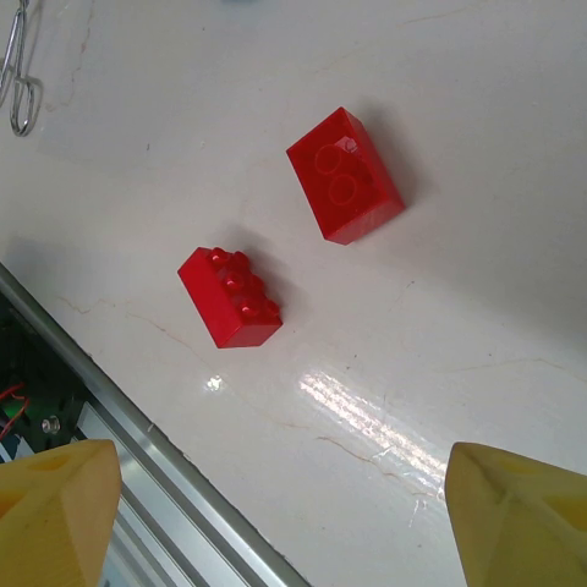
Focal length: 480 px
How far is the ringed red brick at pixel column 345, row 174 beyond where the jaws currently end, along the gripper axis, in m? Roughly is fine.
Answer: 0.13
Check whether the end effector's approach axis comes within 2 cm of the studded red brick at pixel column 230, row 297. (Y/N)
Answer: N
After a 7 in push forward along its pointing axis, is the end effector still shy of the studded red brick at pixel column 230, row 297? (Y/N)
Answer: N
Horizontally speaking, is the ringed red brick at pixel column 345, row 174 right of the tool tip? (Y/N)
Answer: Y
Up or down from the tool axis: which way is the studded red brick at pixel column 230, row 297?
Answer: down
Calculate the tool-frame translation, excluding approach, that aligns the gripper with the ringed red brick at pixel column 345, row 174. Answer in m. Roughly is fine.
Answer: right 0.03; up 0.03
